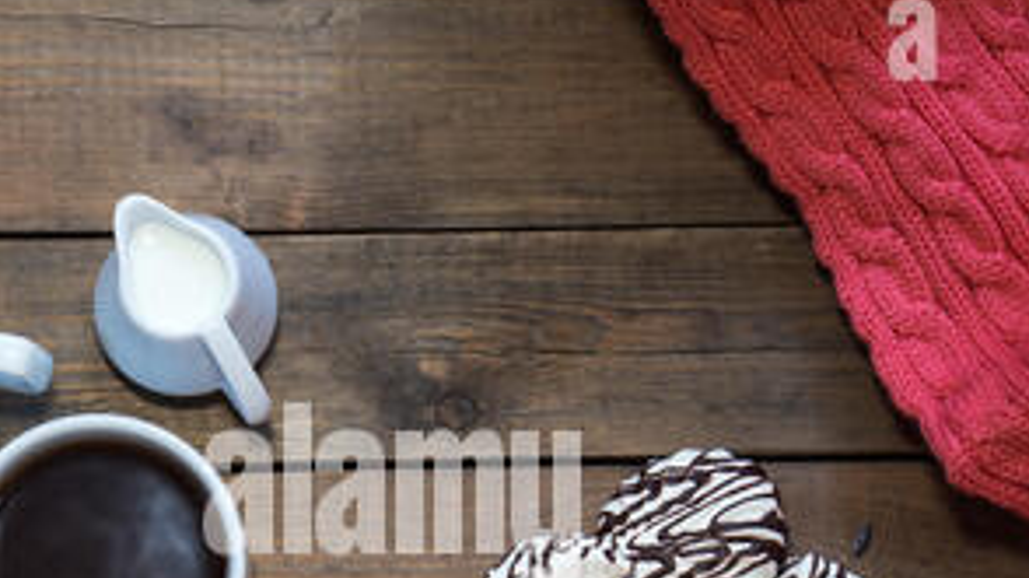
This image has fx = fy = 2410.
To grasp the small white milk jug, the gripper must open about 51 mm.
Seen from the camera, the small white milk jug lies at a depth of 673 mm.
